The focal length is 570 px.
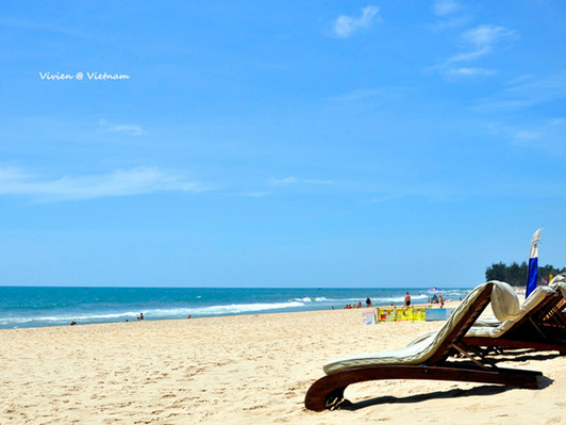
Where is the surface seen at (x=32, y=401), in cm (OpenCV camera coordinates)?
(-320, 240, 725)

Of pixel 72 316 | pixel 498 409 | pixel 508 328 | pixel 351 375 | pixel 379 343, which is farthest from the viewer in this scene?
pixel 72 316

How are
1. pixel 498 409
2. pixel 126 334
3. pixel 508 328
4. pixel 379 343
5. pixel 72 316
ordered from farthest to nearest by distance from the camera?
pixel 72 316, pixel 126 334, pixel 379 343, pixel 508 328, pixel 498 409

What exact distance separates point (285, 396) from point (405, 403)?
1.81 m

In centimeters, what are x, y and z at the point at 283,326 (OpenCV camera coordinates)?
(2, 471, 2350)

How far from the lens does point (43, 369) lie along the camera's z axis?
10484 mm

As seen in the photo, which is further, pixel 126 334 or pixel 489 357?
pixel 126 334

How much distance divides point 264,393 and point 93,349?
8.36 m

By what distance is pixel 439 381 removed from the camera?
245 inches

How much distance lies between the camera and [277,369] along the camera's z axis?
363 inches

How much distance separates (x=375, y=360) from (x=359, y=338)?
9.03 meters

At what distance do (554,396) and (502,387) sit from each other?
2.22ft

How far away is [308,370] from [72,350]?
7411mm

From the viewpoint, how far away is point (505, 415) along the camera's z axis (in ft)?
13.3

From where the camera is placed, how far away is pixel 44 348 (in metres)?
14.7

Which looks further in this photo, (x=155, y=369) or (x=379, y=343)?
(x=379, y=343)

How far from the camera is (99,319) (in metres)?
45.8

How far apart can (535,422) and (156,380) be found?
6.04 m

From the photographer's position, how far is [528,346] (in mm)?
7199

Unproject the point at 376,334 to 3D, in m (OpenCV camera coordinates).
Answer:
(2.40, 3.15, 14.62)

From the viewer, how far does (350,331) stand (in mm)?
16312

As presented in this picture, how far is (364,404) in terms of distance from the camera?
5.39 meters

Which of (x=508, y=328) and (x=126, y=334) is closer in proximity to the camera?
(x=508, y=328)
